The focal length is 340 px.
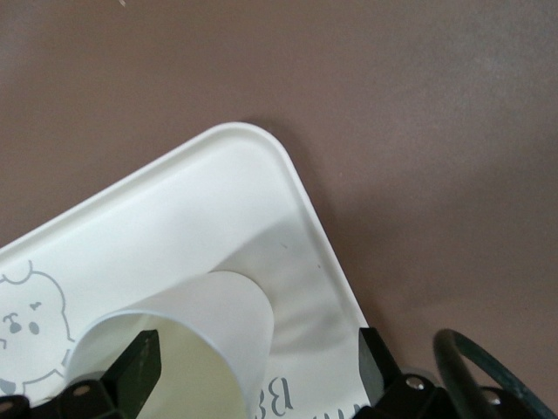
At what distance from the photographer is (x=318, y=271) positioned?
0.624ft

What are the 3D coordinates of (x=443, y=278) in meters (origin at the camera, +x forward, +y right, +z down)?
(0.180, 0.087, 0.037)

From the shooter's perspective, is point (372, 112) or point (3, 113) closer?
point (372, 112)

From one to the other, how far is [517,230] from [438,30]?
10.8 cm

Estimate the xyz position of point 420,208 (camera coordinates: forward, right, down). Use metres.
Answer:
(0.179, 0.074, -0.001)

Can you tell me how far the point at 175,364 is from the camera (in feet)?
0.60

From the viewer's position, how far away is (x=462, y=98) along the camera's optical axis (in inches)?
6.63

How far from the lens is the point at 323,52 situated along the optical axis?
180mm

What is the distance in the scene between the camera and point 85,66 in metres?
0.21

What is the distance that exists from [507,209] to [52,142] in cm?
27.6

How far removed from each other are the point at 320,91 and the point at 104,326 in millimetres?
155

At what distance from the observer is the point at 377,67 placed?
175 millimetres

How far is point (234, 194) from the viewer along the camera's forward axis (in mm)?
194

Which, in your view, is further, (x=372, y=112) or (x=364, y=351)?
(x=372, y=112)

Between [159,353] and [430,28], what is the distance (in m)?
0.20

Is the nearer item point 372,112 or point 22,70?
point 372,112

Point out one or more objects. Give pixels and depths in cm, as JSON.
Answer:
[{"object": "tray", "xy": [200, 201], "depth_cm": 20.0}, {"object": "cup", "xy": [217, 314], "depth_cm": 14.5}]

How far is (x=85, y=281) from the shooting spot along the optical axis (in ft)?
0.74
